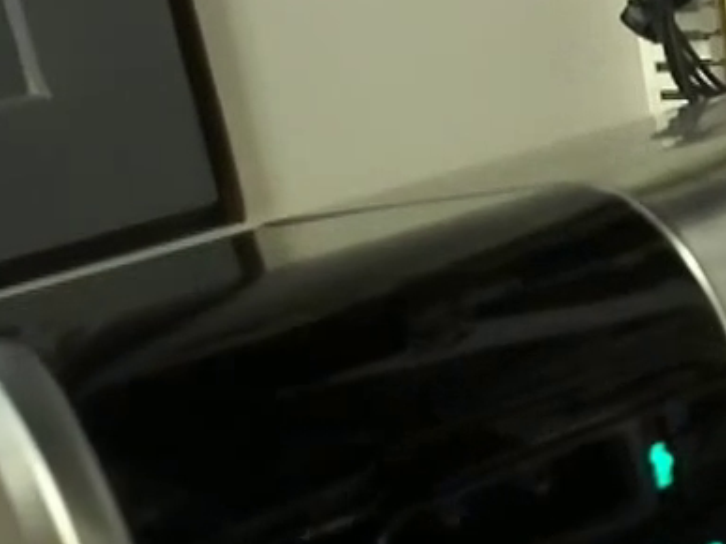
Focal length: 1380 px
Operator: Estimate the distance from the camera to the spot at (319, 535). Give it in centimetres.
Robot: 16.0
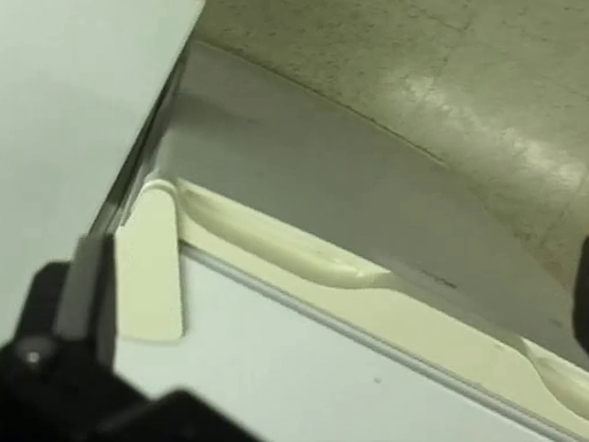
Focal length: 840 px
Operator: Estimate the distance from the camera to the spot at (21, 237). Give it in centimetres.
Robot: 76.0
